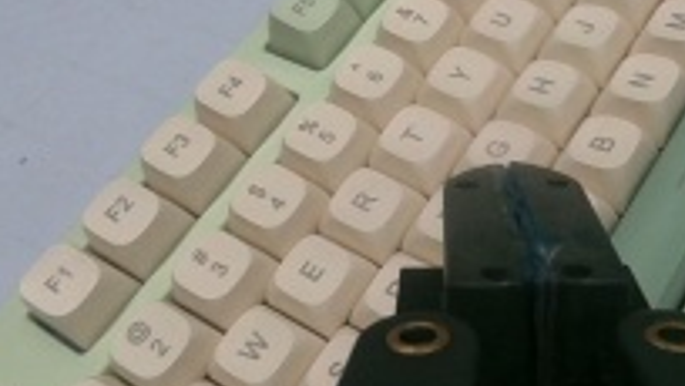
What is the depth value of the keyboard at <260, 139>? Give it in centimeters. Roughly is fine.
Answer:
18 centimeters
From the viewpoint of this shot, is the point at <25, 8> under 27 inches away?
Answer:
Yes
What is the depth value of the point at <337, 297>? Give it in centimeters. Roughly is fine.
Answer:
15 centimeters
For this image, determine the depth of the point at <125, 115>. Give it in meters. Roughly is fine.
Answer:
0.25 meters
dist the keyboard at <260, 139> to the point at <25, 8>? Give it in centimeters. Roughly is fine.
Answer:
18 centimeters
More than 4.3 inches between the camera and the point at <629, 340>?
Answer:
No
